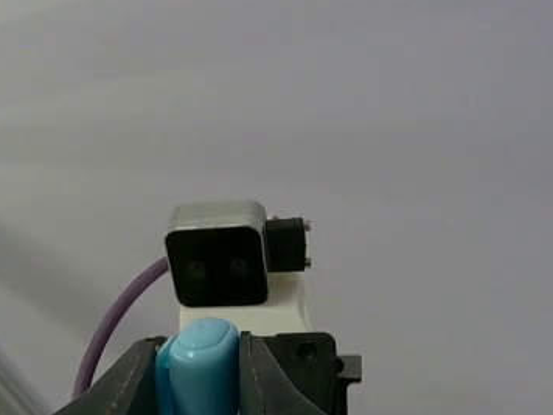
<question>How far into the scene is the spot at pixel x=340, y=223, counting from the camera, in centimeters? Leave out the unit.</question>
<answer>65.7</answer>
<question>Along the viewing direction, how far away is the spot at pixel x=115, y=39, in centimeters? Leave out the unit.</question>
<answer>70.7</answer>
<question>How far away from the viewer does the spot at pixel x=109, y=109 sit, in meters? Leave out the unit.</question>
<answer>0.724</answer>
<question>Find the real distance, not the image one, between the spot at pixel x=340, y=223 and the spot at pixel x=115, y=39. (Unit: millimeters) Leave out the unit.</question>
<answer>329</answer>
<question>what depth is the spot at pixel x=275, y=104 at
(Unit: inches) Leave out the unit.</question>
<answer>26.1</answer>
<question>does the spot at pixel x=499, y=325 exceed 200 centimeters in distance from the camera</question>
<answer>no</answer>
